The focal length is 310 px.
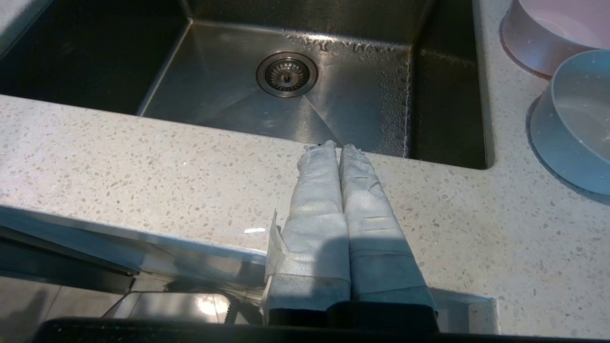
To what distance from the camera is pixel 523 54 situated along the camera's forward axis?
0.964 ft

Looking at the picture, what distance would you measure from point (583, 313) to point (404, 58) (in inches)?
18.70

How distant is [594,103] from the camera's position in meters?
0.263

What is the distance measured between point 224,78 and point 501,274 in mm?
507

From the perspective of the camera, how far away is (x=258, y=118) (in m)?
0.507

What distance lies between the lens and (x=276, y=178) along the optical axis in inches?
8.76

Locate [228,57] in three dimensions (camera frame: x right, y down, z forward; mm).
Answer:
(-147, -219, 576)

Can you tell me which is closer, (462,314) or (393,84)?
(462,314)

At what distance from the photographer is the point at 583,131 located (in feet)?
0.844

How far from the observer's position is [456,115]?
337mm

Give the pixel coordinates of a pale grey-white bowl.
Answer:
(574, 122)

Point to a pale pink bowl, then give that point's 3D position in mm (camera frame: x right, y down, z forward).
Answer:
(548,33), at (227, -131, 282)

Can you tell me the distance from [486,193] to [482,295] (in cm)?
7.8

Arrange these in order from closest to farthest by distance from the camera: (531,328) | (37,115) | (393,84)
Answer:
(531,328), (37,115), (393,84)

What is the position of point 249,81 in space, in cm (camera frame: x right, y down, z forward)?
(-10.3, -16.3, 54.5)

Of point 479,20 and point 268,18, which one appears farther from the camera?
point 268,18

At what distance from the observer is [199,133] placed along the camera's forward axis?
0.243 m

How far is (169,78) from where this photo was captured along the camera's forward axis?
1.845ft

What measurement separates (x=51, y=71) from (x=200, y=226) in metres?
0.351
